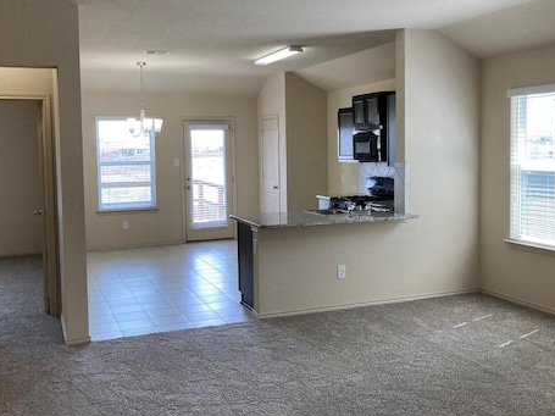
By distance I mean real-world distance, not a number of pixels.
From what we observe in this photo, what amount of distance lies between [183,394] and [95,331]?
5.33 ft

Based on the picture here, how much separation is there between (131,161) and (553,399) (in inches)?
284

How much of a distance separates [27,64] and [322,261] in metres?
2.84

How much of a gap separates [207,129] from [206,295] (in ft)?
13.7

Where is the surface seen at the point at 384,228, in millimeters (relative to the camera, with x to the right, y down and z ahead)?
(980, 189, 5697)

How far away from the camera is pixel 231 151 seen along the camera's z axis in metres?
9.97

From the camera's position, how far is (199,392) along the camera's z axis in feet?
12.6

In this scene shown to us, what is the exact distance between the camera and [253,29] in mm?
5531

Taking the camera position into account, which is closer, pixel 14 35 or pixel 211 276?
pixel 14 35

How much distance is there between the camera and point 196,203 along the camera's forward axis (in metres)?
9.87

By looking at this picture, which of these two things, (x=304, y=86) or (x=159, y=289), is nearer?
(x=159, y=289)

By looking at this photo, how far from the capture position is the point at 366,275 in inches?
225

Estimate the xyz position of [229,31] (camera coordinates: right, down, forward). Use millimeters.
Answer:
(-422, -1575, 5584)

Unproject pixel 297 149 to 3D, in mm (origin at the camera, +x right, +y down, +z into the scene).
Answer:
(275, -821, 8779)

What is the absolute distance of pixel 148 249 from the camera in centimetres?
924

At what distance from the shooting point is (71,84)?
462 centimetres

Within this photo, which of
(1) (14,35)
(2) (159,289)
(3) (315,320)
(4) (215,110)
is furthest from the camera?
(4) (215,110)

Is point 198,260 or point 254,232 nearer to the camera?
point 254,232

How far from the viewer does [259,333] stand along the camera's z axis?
16.3ft

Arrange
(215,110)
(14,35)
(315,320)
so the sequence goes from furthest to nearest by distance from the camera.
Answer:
(215,110) > (315,320) > (14,35)

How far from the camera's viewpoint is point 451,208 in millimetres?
5877

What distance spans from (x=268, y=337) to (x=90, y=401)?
153cm

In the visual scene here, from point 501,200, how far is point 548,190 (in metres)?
0.54
